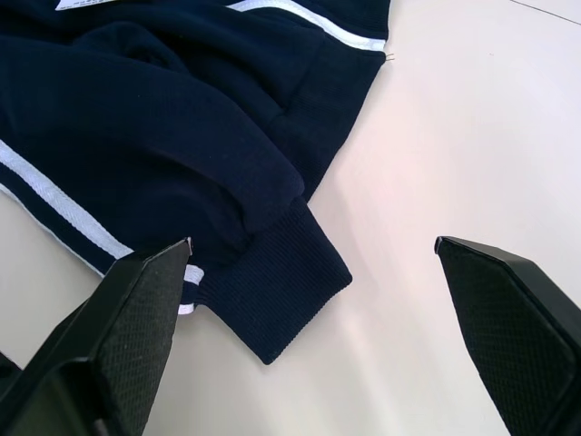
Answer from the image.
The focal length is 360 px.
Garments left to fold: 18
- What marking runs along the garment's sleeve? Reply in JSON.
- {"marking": "white stripe"}
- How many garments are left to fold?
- There are 18 garments left to fold.
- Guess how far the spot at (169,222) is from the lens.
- 0.139 m
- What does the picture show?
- A dark navy garment with white stripes lies on a pale surface between two black gripper fingers.
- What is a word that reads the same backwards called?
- It is called a palindrome.
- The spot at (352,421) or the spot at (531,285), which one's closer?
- The spot at (531,285)
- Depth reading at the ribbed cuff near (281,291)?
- 0.149 m
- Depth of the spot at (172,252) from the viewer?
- 0.090 m
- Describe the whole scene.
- A dark navy garment with white stripes and a ribbed cuff is spread loosely over a pale, smooth surface. Two black gripper fingers reach in from the lower left and right edges. The right side of the surface is mostly empty.
